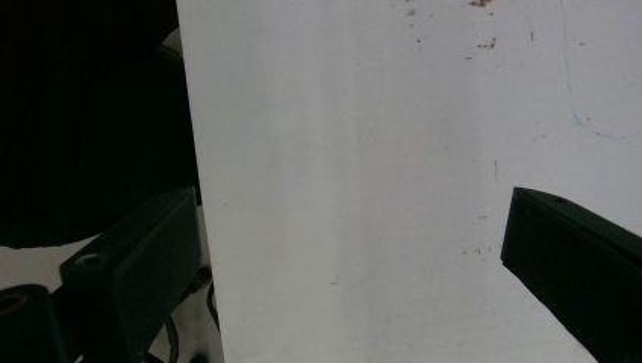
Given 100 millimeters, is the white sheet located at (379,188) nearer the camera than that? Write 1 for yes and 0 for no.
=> 0
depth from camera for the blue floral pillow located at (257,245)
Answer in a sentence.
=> This photo doesn't show any blue floral pillow.
